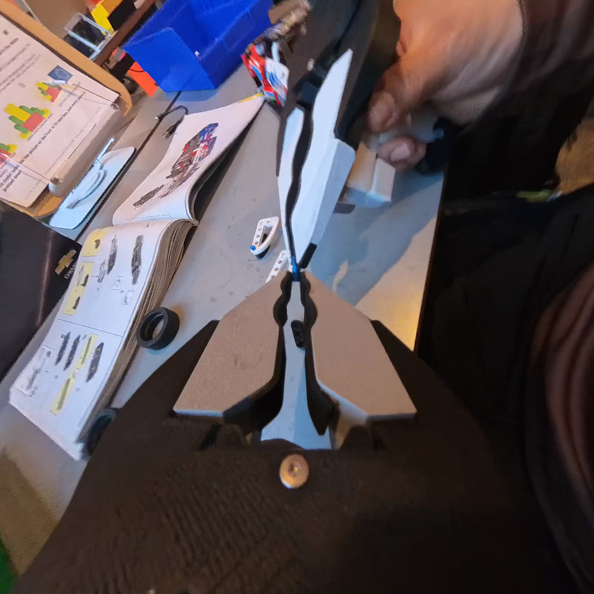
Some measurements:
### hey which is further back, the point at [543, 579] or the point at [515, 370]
The point at [515, 370].

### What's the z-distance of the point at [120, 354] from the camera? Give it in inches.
Around 9.8 inches.

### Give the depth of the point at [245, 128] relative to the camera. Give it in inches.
Around 14.8 inches.

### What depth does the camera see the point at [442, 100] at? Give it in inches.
Around 6.2 inches.

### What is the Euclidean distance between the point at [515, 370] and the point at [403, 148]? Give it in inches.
Around 7.6 inches.

